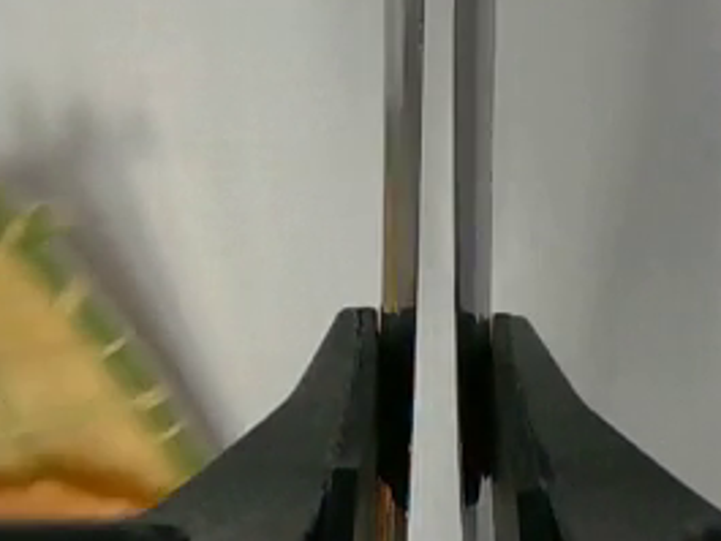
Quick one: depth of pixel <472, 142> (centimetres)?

Roughly 25.1 centimetres.

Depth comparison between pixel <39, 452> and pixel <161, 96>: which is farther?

The more distant is pixel <39, 452>.

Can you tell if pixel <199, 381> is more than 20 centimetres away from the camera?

Yes

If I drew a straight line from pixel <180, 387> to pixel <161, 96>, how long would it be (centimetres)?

My estimate is 8.0 centimetres.

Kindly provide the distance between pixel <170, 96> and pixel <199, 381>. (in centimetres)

They're about 7.8 centimetres apart.

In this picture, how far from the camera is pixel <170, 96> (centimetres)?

About 25.8 centimetres.

